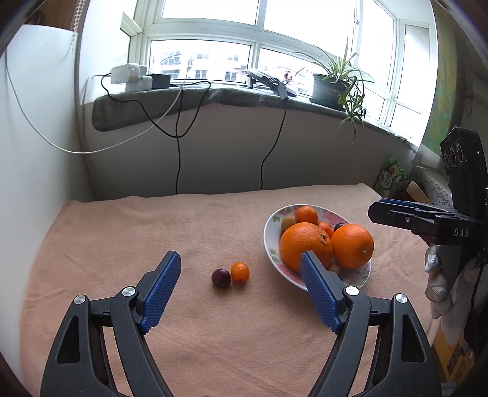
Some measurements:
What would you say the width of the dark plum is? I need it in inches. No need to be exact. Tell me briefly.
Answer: 1 inch, roughly.
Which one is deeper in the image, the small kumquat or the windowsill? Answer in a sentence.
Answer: The windowsill is deeper.
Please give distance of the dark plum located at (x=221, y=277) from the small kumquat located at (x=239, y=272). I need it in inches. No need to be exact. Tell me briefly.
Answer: About 1 inch apart.
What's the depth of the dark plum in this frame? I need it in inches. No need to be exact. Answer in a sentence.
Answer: It's roughly 8 inches from the lens.
